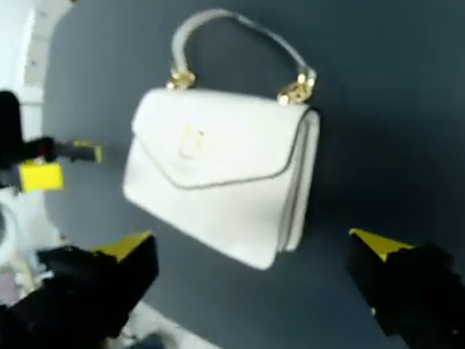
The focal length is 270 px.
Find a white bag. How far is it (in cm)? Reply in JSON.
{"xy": [221, 162], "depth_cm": 21.3}
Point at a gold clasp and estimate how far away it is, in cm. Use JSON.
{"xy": [296, 93], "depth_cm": 22.8}
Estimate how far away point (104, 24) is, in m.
0.464
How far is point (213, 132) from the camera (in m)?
0.222
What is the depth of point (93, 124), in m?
0.463
